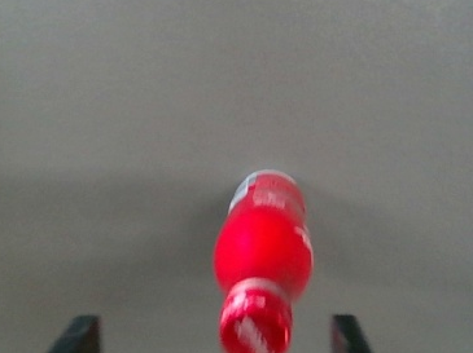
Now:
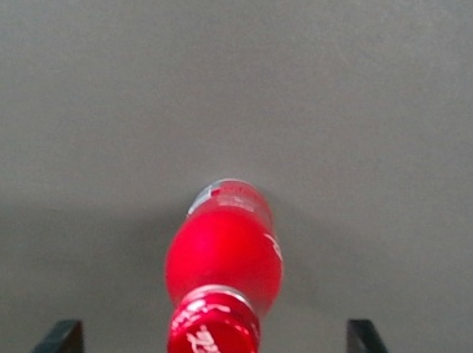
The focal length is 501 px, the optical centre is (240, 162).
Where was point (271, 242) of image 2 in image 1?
[300, 236]
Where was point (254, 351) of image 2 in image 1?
[287, 333]
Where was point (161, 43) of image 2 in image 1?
[191, 55]
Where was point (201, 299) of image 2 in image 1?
[243, 292]
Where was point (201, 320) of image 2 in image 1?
[243, 312]
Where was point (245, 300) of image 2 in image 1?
[279, 291]
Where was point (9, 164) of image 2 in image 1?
[73, 174]
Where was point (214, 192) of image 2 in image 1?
[250, 187]
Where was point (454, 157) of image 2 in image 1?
[469, 133]
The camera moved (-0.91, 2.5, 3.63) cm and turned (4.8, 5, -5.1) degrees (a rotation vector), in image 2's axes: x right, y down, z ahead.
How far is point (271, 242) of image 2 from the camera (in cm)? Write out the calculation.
In image 1: (300, 236)
Lens distortion: small
With the camera's turn undone = (300, 236) rotated by (-4.8, -5, 5.1) degrees = (248, 282)
Shift in y = 282 - 242 = 40 px
Pixels from centre = 282 - 162 = 120 px
Depth = (focal length * move down - pixels from centre * move ahead) / shift = (501 * 2.5 - 120 * 3.63) / 40 = (1252.5 - 435.6) / 40 = 816.9 / 40 = 20.4 cm
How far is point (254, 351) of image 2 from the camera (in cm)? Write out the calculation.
In image 1: (287, 333)
Lens distortion: small
With the camera's turn undone = (287, 333) rotated by (-4.8, -5, 5.1) degrees = (226, 382)
Shift in y = 382 - 351 = 31 px
Pixels from centre = 382 - 162 = 220 px
Depth = (focal length * move down - pixels from centre * move ahead) / shift = (501 * 2.5 - 220 * 3.63) / 31 = (1252.5 - 798.6) / 31 = 453.9 / 31 = 14.6 cm
